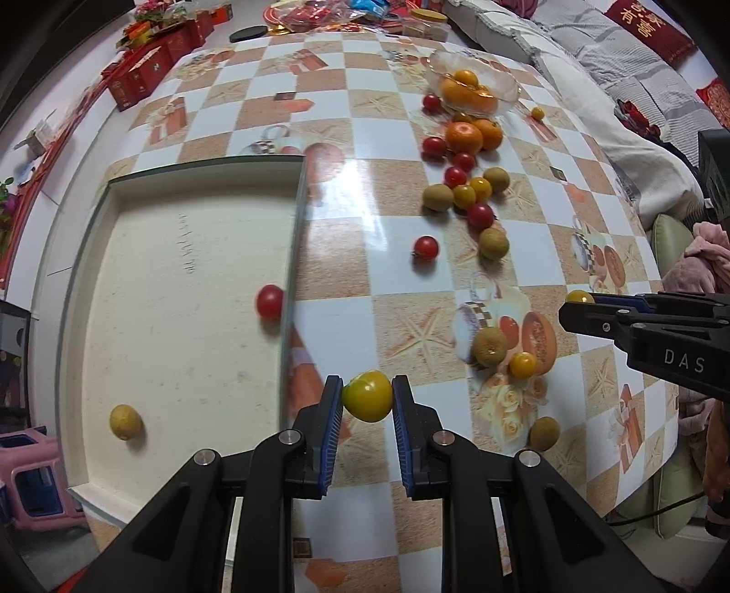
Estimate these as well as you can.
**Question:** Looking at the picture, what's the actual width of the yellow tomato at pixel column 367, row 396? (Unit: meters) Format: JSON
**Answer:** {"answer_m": 0.022}

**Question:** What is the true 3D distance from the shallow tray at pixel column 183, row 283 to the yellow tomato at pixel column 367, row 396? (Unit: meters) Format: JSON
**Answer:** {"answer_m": 0.167}

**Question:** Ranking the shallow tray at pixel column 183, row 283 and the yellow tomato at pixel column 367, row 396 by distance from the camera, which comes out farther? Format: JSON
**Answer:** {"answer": "shallow tray"}

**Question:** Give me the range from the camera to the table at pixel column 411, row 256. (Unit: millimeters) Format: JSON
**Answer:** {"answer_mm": 210}

